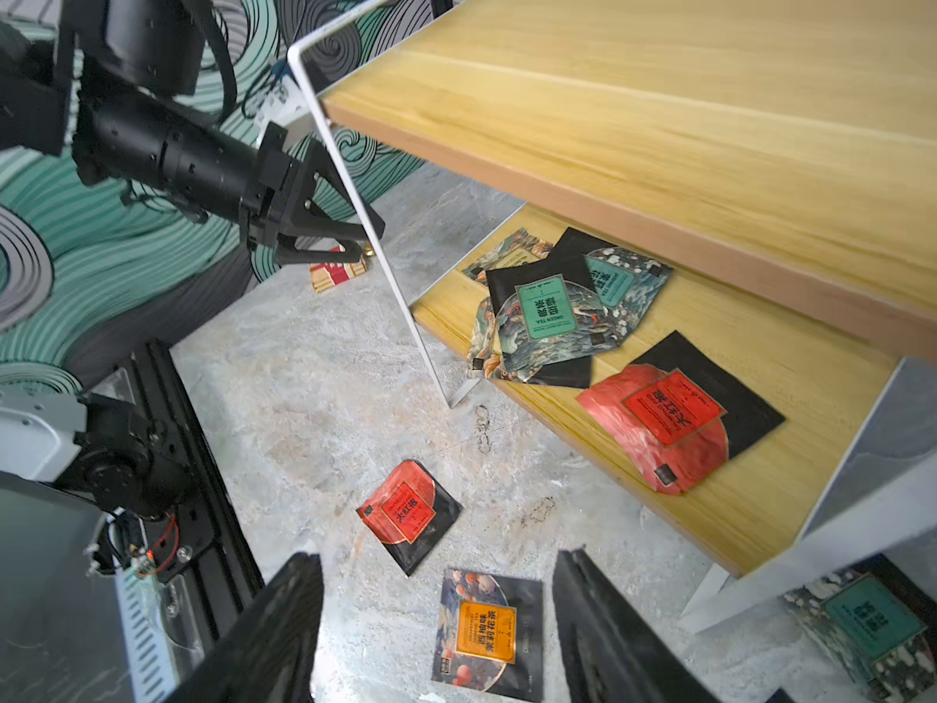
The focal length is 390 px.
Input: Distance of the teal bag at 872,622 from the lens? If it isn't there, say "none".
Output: 286 mm.
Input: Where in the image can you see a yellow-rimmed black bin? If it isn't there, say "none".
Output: none
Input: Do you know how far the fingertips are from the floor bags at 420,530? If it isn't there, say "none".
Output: 329 mm.
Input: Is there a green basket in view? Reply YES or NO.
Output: NO.
